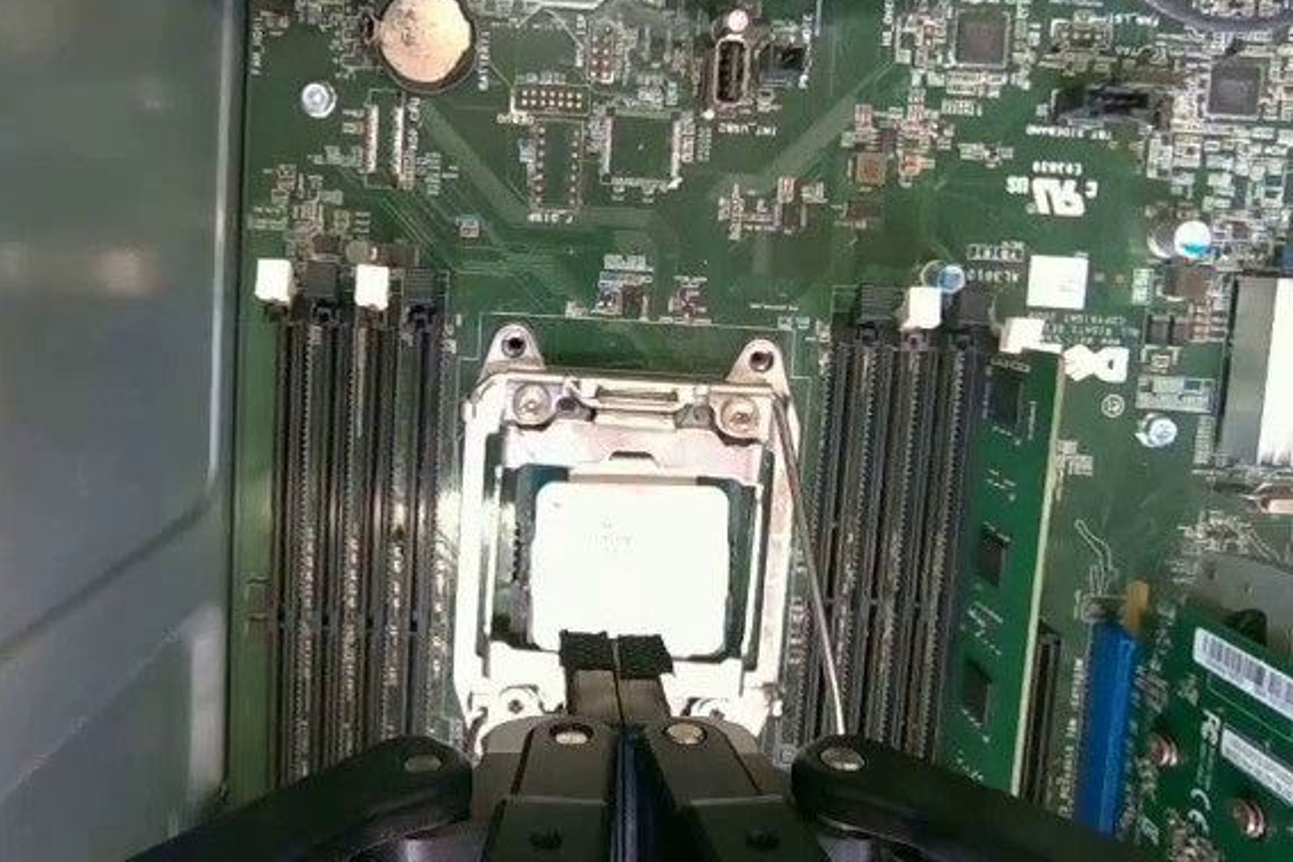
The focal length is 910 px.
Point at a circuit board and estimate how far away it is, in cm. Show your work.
Pixel: (692, 144)
Edge pixels: (241, 351), (1224, 368)
Size in pixels = sqrt((1224 - 241)^2 + (368 - 351)^2) = 983 px
Physical size ≈ 22.8 cm
Distance = focal length * physical size / size in pixels = 910 * 22.8 / 983 = 21.1 cm
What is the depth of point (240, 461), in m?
0.21
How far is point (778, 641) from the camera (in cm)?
21.2
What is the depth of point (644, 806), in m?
0.11
